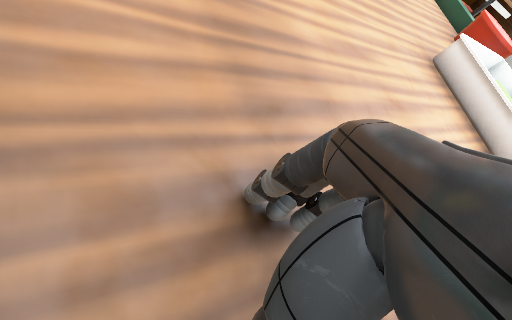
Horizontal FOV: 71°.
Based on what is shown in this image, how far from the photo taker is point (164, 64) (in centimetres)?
19.8

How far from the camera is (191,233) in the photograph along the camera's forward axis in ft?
0.514

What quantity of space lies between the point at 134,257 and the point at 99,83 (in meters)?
0.082

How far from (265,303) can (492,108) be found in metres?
0.545

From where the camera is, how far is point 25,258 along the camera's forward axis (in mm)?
116

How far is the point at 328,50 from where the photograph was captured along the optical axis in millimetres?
344

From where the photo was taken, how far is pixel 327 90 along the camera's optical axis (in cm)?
30.2

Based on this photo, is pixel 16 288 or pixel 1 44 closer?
pixel 16 288

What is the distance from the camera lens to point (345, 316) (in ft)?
0.246

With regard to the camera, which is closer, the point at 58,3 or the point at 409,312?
the point at 409,312

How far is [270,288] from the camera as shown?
88mm

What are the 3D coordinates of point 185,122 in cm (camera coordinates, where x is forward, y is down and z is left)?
(18.6, -2.0, 3.7)

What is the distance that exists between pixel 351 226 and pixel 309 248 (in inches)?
0.42

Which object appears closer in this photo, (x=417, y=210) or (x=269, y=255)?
(x=417, y=210)

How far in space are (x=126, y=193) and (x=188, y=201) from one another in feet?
0.093

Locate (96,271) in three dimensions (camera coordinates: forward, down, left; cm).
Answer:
(12.6, 3.9, 5.6)

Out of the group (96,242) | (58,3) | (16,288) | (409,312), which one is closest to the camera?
(409,312)

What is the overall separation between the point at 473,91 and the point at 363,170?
533 millimetres

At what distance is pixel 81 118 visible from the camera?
0.152 m

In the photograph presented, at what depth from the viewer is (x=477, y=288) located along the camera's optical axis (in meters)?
0.050

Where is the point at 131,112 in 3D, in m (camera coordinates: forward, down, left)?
(0.169, -0.022, 0.059)

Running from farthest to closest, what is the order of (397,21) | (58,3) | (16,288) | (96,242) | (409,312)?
1. (397,21)
2. (58,3)
3. (96,242)
4. (16,288)
5. (409,312)
